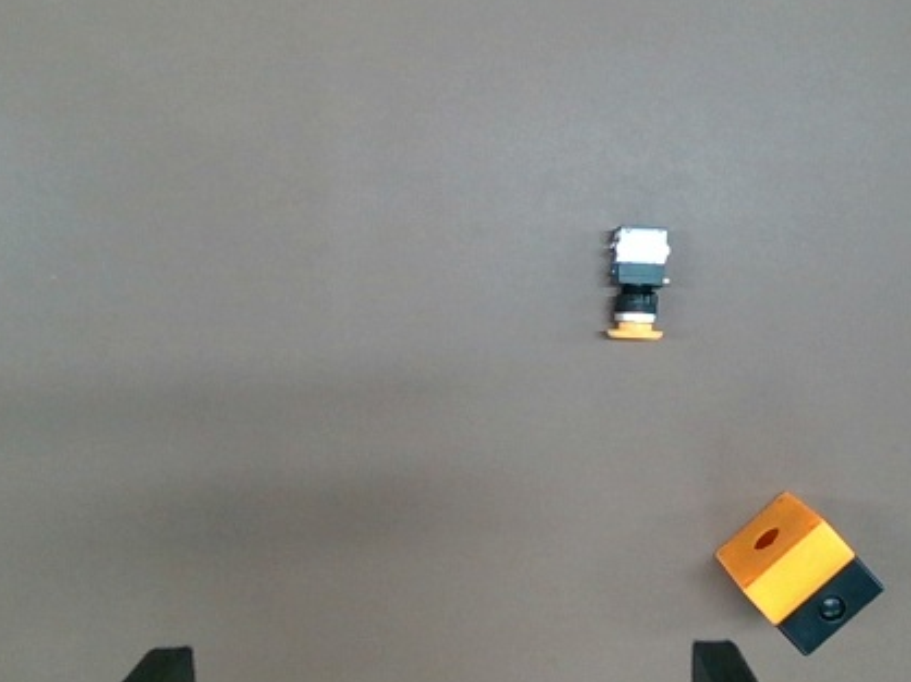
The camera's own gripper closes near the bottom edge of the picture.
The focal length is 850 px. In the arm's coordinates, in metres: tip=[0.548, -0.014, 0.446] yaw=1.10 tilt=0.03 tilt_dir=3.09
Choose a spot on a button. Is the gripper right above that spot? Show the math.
Button: at (637, 284)
Going straight down, the gripper lands at: (486, 378)
Error right in the picture ≈ 0.106 m
Error up in the picture ≈ 0.066 m
Picture right, in the arm's axes = (cos(yaw), sin(yaw)) = (cos(1.10), sin(1.10)) = (0.454, 0.891)
Picture up, in the arm's axes = (-sin(yaw), cos(yaw)) = (-0.891, 0.454)
Move = error right × picture right + error up × picture up = 0.106 × (0.454, 0.891) + 0.066 × (-0.891, 0.454) = (-0.011, 0.124) m
Target = tip + move = (0.548, -0.014) + (-0.011, 0.124) = (0.537, 0.110) m
Distance to move = √((-0.011)² + 0.124²) = 0.124 m
Lined up (within 0.02 m)? 0.124 ≥ 0.02, so no
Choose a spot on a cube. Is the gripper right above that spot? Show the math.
Cube: at (794, 571)
Going straight down, the gripper lands at: (486, 378)
Error right in the picture ≈ 0.202 m
Error up in the picture ≈ -0.124 m
Picture right, in the arm's axes = (cos(yaw), sin(yaw)) = (cos(1.10), sin(1.10)) = (0.454, 0.891)
Picture up, in the arm's axes = (-sin(yaw), cos(yaw)) = (-0.891, 0.454)
Move = error right × picture right + error up × picture up = 0.202 × (0.454, 0.891) + (-0.124) × (-0.891, 0.454) = (0.202, 0.124) m
Target = tip + move = (0.548, -0.014) + (0.202, 0.124) = (0.750, 0.110) m
Distance to move = √(0.202² + 0.124²) = 0.237 m
Lined up (within 0.02 m)? 0.237 ≥ 0.02, so no
